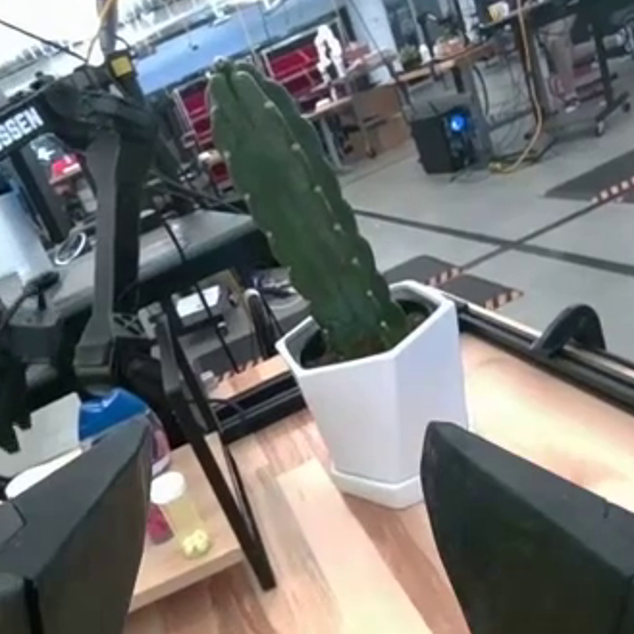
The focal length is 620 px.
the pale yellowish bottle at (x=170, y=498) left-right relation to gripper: left
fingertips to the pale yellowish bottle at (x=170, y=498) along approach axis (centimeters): 28.5
